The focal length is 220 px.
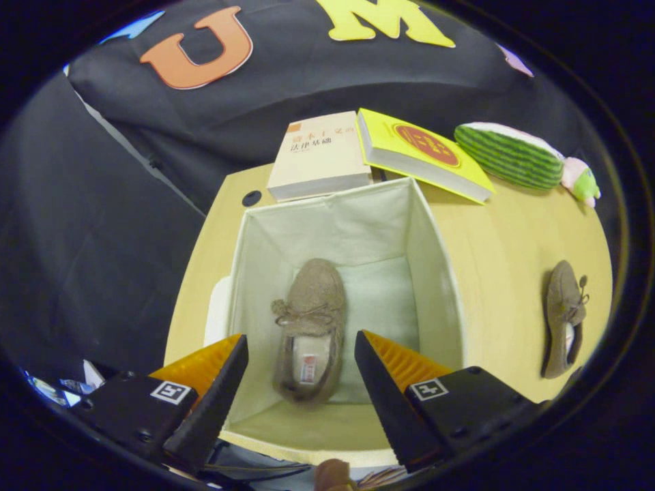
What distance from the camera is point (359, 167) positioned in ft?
0.995

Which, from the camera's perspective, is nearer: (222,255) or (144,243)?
(222,255)

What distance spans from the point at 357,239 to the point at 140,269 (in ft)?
2.437

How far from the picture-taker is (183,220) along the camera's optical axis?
2.396 ft

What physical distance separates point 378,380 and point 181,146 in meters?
0.842

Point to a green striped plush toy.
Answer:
(510, 155)

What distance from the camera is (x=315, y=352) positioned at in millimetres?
255

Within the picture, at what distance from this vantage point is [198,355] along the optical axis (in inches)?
3.74

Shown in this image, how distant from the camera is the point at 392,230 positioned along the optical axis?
0.278 m

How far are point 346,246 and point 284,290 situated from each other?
0.375 ft

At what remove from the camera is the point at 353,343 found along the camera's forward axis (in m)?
0.273

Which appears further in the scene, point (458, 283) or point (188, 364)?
point (458, 283)

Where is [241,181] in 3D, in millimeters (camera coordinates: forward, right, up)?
(586, -249, 220)

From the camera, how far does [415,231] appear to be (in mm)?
243

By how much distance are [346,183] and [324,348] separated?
26.9cm

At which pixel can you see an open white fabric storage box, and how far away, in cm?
(435, 273), 18.7 cm

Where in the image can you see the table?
[517, 239]

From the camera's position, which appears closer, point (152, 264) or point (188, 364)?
point (188, 364)

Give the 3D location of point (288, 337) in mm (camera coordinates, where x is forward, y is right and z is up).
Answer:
(269, -50, -143)

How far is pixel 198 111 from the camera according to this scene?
446 mm
